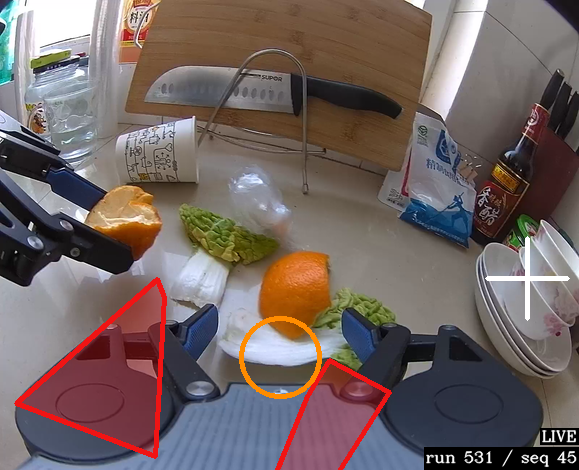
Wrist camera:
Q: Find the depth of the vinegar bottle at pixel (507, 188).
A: 276 mm.
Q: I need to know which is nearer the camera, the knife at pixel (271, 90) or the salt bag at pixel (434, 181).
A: The knife.
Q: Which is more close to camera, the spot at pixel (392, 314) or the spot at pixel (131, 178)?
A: The spot at pixel (392, 314).
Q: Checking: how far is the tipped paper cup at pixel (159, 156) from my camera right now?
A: 225 mm.
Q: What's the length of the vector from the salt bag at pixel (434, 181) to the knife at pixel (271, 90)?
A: 228 mm.
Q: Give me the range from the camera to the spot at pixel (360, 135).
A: 287 mm.
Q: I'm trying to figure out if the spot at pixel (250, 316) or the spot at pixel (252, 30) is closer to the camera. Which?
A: The spot at pixel (250, 316).
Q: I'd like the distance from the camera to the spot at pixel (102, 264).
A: 120 mm.
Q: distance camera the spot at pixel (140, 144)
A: 219 mm.
